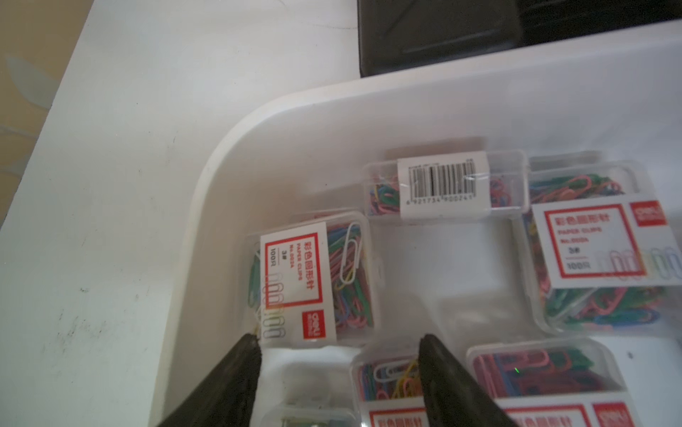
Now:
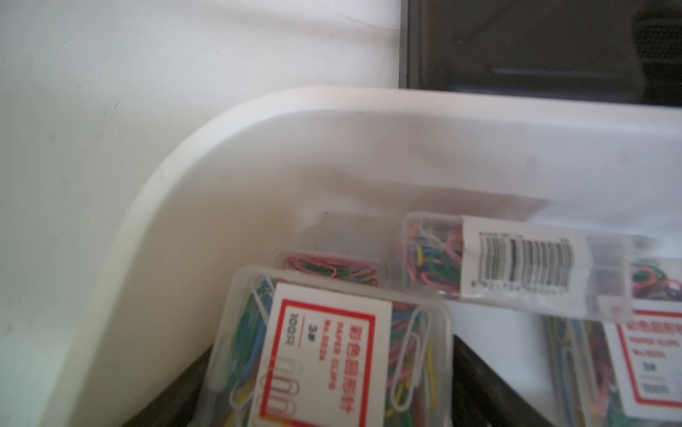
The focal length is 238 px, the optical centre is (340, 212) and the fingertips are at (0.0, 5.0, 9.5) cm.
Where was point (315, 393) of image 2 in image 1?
[292, 285]
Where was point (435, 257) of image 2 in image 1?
[385, 192]
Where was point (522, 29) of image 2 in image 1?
[425, 14]
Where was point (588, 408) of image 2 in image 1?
[536, 292]
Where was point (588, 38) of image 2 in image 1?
[473, 7]
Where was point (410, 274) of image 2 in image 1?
[372, 209]
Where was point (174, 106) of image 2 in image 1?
[211, 131]
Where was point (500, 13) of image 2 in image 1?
[409, 6]
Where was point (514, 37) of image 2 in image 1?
[419, 22]
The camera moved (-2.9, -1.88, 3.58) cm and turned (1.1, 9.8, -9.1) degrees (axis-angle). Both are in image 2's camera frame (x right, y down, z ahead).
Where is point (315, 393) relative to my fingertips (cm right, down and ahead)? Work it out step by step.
In image 1: (292, 285)
Lens distortion: small
With the camera's turn undone = (292, 285) rotated by (-1.1, -9.8, 9.1) degrees = (235, 282)
Parallax in y = 282 - 393 = -111 px
Pixels from centre = 282 - 212 = 70 px
Depth = (focal length × move down - pixels from centre × move ahead) / parallax = (238 × (-1.88) - 70 × 3.58) / (-111) = (-447.44 - 250.6) / (-111) = -698.04 / (-111) = 6.3 cm
Right of the camera ≈ -0.6 cm
Down from the camera ≈ 4.5 cm
Offset = (right, down, depth) - fingertips = (-0.6, 4.5, 6.3) - (0.0, 5.0, 9.5) = (-0.6, -0.5, -3.2) cm
Between the fingers? no
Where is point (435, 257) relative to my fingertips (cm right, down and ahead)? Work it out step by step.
In image 1: (385, 192)
Lens distortion: small
With the camera's turn undone = (385, 192) rotated by (-1.1, -9.8, 9.1) degrees = (346, 201)
Parallax in x = 346 - 435 = -89 px
Pixels from centre = 346 - 340 = 6 px
Depth = (focal length × move right - pixels from centre × move ahead) / parallax = (238 × (-2.9) - 6 × 3.58) / (-89) = (-690.2 - 21.48) / (-89) = -711.68 / (-89) = 8.0 cm
Right of the camera = (x - centre x) × depth / focal length = (435 - 340) × 8.0 / 238 = 3.2 cm
Down from the camera = (y - centre y) × depth / focal length = (257 - 212) × 8.0 / 238 = 1.5 cm
Offset = (right, down, depth) - fingertips = (3.2, 1.5, 8.0) - (0.0, 5.0, 9.5) = (3.2, -3.5, -1.5) cm
Between the fingers? no
